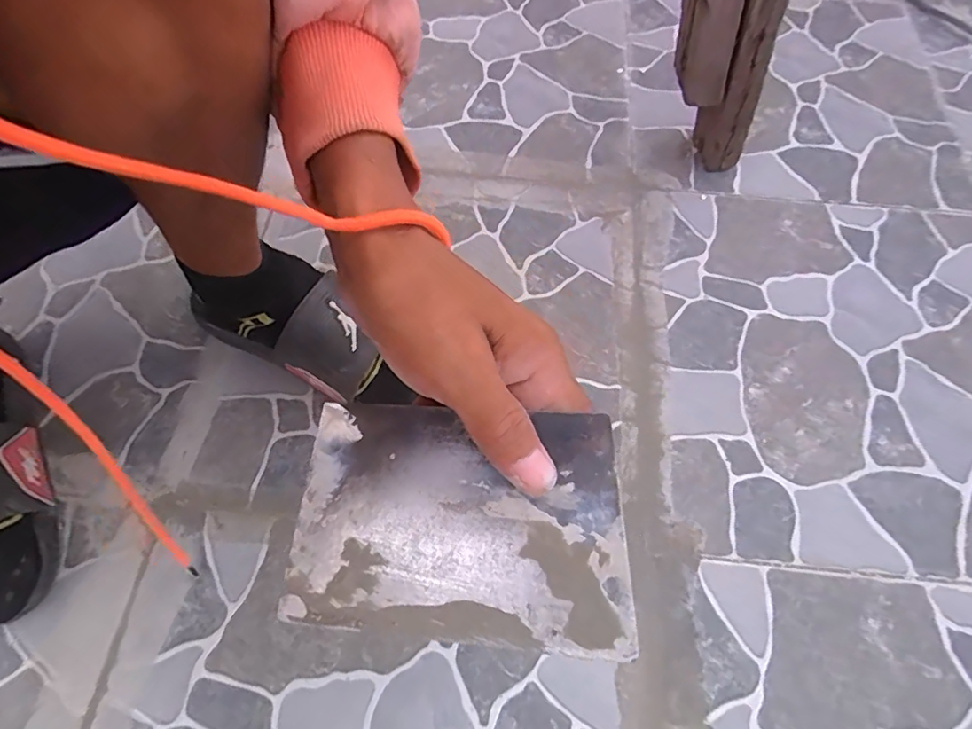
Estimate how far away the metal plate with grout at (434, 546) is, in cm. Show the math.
Opposite edges: (293, 533), (623, 531)
True size ~ 13.2 cm
Size in pixels = sqrt((623 - 293)**2 + (533 - 531)**2) = 330 px
Focal length ~ 530 px
Depth = focal length * true size / size in pixels = 530 * 13.2 / 330 = 21.2 cm
